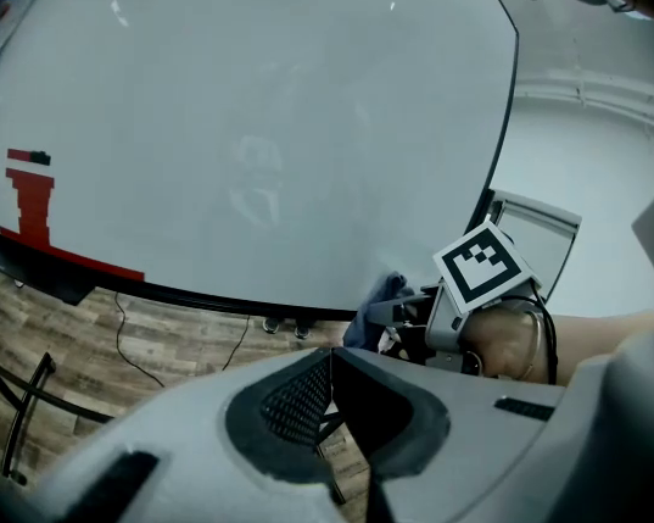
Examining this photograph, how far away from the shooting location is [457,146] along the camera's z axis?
227 millimetres

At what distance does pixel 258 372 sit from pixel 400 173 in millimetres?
244

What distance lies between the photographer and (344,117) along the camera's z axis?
0.156 meters

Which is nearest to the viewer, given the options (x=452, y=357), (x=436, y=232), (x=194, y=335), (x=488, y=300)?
(x=488, y=300)

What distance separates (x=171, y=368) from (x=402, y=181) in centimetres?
119.8

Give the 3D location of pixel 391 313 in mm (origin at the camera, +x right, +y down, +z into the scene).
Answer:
(72, 58, 193)

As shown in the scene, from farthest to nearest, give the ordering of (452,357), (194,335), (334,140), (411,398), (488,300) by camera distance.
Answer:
(194,335)
(334,140)
(452,357)
(488,300)
(411,398)

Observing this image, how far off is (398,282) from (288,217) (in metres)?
0.168

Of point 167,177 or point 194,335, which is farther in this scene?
point 194,335

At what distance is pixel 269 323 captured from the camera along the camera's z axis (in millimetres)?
1276

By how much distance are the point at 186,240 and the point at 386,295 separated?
246 millimetres

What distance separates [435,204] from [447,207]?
0.038 m

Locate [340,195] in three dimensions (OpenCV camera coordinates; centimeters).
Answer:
(1.4, -7.2, 19.3)

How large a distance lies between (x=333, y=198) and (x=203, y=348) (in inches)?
45.68

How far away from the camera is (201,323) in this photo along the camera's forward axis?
101.9 centimetres

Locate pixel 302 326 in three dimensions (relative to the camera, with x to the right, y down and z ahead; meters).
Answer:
(-0.195, 0.517, 1.412)

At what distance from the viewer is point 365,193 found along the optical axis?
20.3cm

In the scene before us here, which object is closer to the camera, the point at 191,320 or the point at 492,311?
the point at 492,311

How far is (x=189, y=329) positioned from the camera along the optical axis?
3.066 ft

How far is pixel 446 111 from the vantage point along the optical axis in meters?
0.194

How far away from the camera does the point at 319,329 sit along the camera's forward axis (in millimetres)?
1525

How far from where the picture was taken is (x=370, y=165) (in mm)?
190

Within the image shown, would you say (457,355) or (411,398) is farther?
(457,355)
